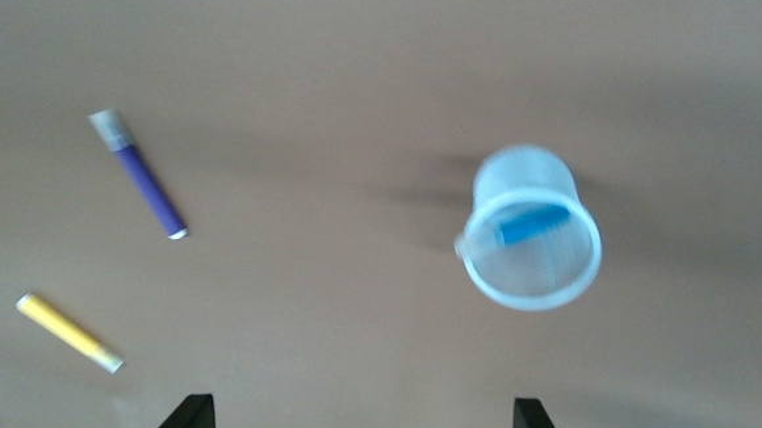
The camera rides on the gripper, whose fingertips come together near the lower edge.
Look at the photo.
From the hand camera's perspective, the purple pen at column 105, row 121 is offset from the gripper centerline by 12 cm up.
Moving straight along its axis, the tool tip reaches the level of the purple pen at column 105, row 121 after 30 cm.
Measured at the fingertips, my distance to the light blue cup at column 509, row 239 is 22 cm.
